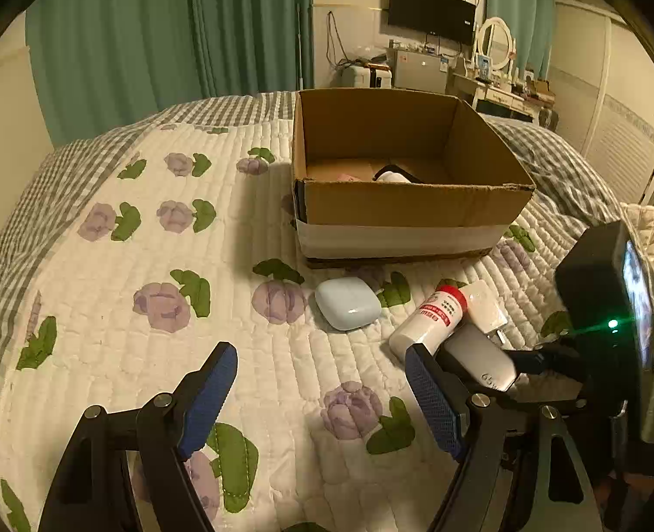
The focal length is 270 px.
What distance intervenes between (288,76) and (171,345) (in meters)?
2.30

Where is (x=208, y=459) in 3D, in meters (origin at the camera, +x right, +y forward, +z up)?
(-0.059, 0.097, -0.096)

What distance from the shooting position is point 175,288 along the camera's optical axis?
175 mm

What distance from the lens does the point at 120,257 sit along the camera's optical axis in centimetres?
16.6

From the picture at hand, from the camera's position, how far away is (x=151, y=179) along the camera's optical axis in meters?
0.24

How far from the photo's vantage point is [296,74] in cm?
177.1

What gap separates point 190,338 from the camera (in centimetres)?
15.2

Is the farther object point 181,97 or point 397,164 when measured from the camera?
point 181,97

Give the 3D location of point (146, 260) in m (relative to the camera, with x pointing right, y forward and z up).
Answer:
(-0.147, 0.182, 0.006)

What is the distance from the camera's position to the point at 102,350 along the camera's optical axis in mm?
109

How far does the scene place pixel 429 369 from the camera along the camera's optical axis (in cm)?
8.8

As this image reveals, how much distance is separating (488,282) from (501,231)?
58mm

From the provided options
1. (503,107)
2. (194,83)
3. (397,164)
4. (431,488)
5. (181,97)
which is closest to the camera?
(431,488)

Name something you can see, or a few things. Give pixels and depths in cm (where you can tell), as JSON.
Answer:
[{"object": "pale blue earbud case", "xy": [347, 303], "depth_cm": 21.3}, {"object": "open cardboard box", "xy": [408, 205], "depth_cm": 19.4}, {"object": "grey block-shaped charger", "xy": [481, 361], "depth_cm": 16.9}, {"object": "red cap", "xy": [454, 293], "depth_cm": 21.7}, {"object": "monitor", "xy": [431, 11]}, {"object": "white plug charger", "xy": [483, 305], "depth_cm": 22.1}]

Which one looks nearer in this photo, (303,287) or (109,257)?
(109,257)

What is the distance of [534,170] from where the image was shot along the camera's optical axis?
30.4cm

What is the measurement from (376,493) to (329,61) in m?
2.35

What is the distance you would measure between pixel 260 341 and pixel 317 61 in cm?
224.2
